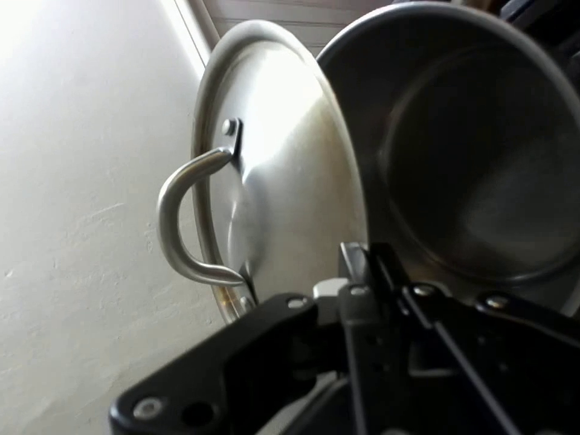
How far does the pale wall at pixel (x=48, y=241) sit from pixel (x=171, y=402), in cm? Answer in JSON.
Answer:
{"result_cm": 37.7}
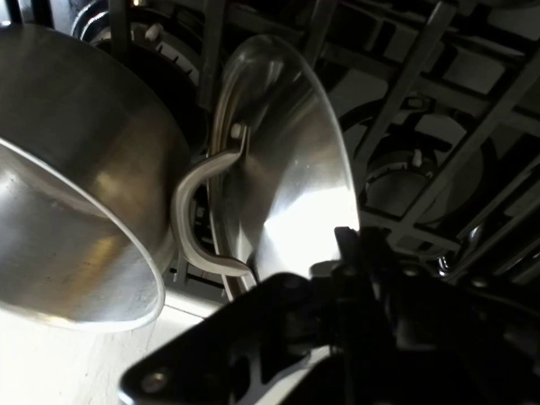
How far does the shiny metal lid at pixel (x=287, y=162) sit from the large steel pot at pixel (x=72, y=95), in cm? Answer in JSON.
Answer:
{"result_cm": 10.5}
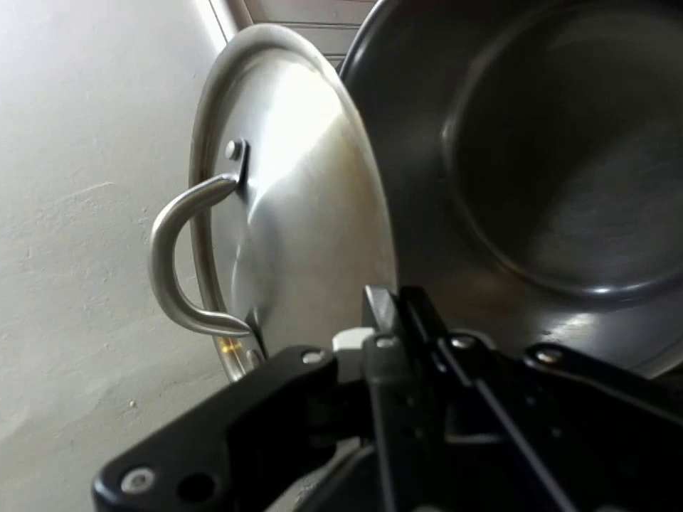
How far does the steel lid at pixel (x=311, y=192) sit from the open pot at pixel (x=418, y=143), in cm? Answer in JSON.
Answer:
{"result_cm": 13.6}
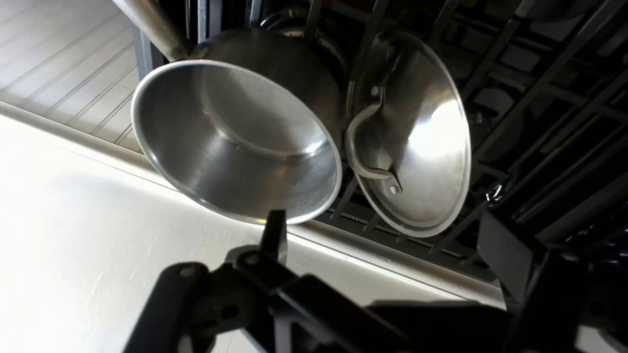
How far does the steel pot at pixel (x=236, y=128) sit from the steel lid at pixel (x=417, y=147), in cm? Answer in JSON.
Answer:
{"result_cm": 21.8}
